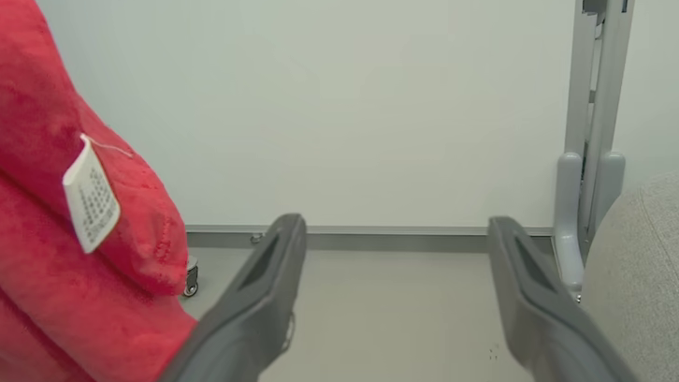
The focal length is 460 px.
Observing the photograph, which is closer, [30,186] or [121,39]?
[30,186]

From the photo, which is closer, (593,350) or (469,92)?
(593,350)

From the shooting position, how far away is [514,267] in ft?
0.298

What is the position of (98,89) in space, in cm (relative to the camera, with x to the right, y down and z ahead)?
(-48.2, -20.4, 96.0)

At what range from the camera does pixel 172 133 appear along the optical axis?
3.183 feet

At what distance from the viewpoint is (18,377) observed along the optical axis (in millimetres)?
171

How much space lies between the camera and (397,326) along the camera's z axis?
2.663ft

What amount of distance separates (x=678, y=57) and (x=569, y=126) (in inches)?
7.26

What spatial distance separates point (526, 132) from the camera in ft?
2.524

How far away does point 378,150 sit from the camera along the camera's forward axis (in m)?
0.862

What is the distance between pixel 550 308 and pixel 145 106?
0.990 meters

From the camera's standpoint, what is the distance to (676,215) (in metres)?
0.420

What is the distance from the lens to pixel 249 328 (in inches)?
3.31

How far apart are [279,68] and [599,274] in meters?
0.611

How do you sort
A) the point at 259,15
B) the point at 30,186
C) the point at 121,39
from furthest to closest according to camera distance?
the point at 121,39 > the point at 259,15 > the point at 30,186

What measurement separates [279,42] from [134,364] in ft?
2.348

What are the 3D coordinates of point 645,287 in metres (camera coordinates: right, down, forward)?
(0.277, 0.088, 0.392)

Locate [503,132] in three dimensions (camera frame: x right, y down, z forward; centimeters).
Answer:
(28.7, -10.2, 78.0)

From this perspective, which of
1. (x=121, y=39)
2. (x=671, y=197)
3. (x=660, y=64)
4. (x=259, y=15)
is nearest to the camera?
(x=671, y=197)

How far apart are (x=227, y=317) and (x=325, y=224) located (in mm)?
902

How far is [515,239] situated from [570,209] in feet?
2.618

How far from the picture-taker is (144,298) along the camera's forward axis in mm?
183

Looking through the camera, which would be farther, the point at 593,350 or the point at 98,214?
the point at 98,214
